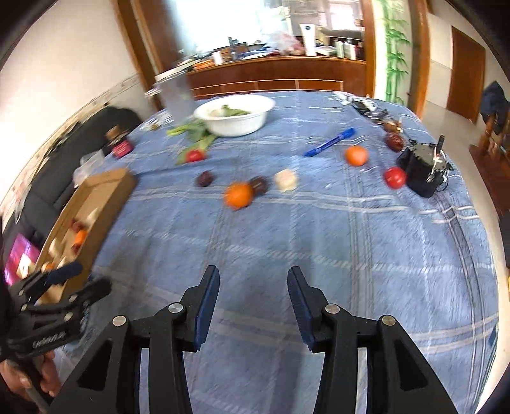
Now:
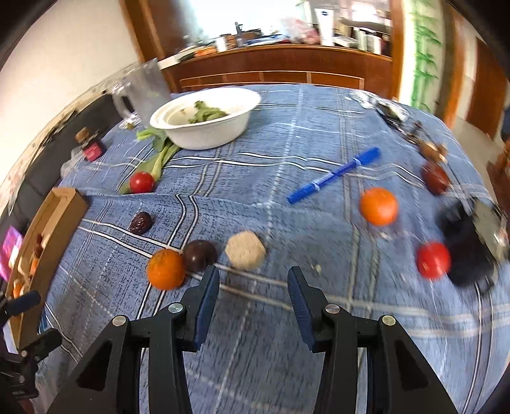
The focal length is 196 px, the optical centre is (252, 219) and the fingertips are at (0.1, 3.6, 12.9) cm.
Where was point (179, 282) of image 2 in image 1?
[247, 203]
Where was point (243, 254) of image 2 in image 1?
[287, 178]
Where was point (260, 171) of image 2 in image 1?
[282, 146]
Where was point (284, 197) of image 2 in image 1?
[301, 155]
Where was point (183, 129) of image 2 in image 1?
[223, 121]
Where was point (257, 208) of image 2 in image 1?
[288, 159]
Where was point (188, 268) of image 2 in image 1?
[253, 192]
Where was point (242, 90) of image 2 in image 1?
[256, 96]
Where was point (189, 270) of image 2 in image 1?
[254, 193]
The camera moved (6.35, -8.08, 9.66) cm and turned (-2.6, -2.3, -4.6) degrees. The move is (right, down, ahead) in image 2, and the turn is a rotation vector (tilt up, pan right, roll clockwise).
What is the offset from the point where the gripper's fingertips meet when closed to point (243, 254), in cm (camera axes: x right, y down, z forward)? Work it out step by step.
In image 1: (287, 178)
Lens distortion: small
Without the rotation = (287, 178) rotated by (2.6, 2.3, 4.6) degrees = (299, 172)
Shift in y = 172 − 254 = -82 px
Pixels from centre = 172 − 219 = -47 px
Depth = (focal length × move down − pixels from centre × move ahead) ÷ shift = (196 × (-8.08) − (-47) × 9.66) ÷ (-82) = (-1583.68 − (-454.02)) ÷ (-82) = -1129.66 ÷ (-82) = 13.8 cm
Right of the camera = (x − centre x) × depth ÷ focal length = (243 − 252) × 13.8 ÷ 196 = -0.6 cm
Down from the camera = (y − centre y) × depth ÷ focal length = (254 − 219) × 13.8 ÷ 196 = 2.5 cm
From the fingertips = (right, down, depth) − fingertips = (-0.6, 2.5, 13.8) − (0.1, 3.6, 12.9) = (-0.7, -1.1, 0.9) cm
Between the fingers? maybe
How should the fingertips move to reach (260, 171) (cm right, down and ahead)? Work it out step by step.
In image 1: (282, 146)
Lens distortion: too large to triangulate
Depth by eye ≈ 20.0 cm
Right of the camera = (x − centre x) × depth ÷ focal length = (260 − 252) × 20.0 ÷ 196 = 0.8 cm
Down from the camera = (y − centre y) × depth ÷ focal length = (171 − 219) × 20.0 ÷ 196 = -4.9 cm
From the fingertips = (right, down, depth) − fingertips = (0.8, -4.9, 20.0) − (0.1, 3.6, 12.9) = (0.7, -8.5, 7.1) cm
Between the fingers? no
